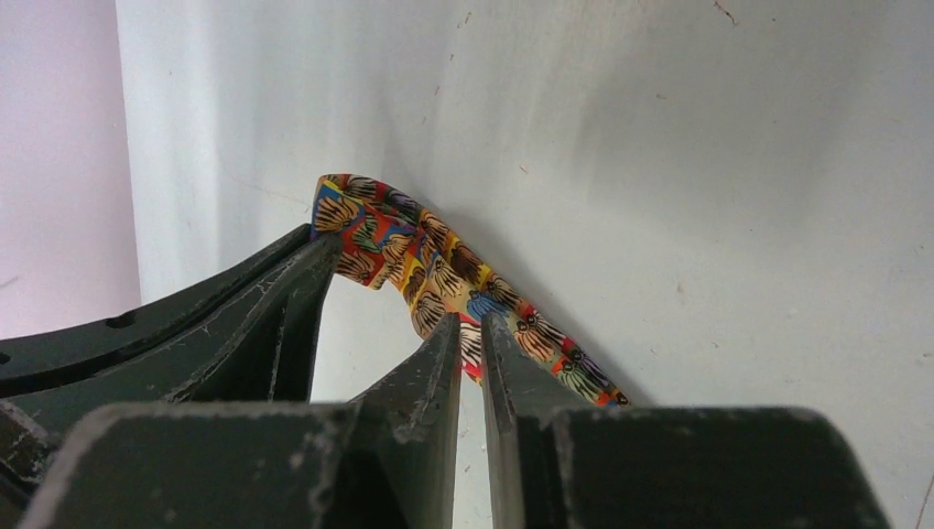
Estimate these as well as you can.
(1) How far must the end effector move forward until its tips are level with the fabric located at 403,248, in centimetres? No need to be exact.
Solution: 6 cm
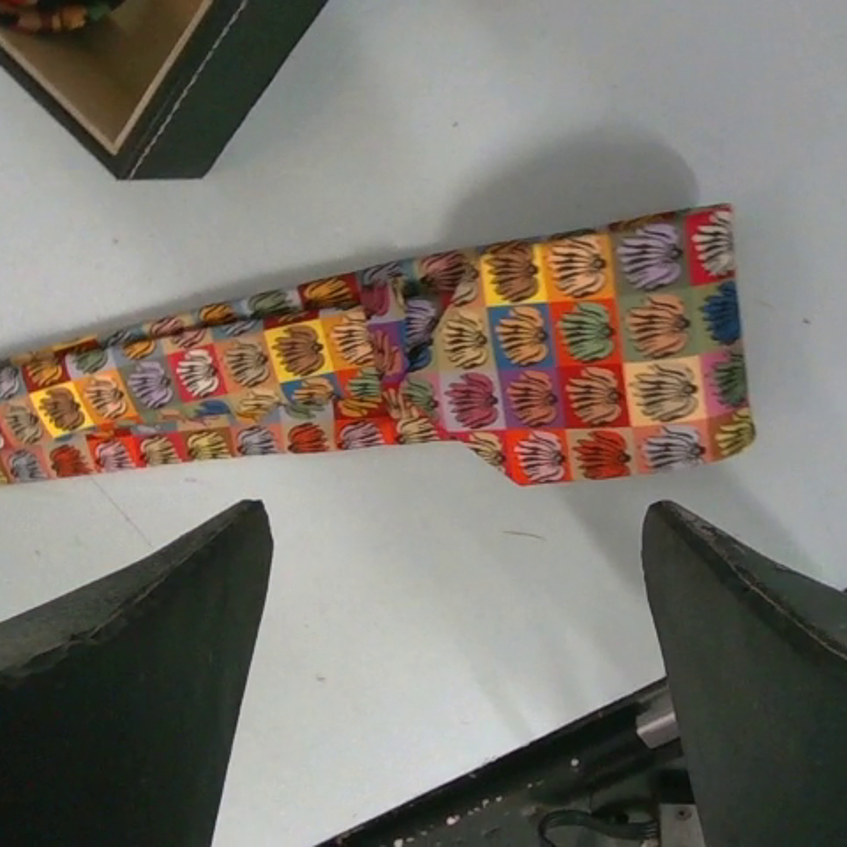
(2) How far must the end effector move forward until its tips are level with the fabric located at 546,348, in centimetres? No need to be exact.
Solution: 9 cm
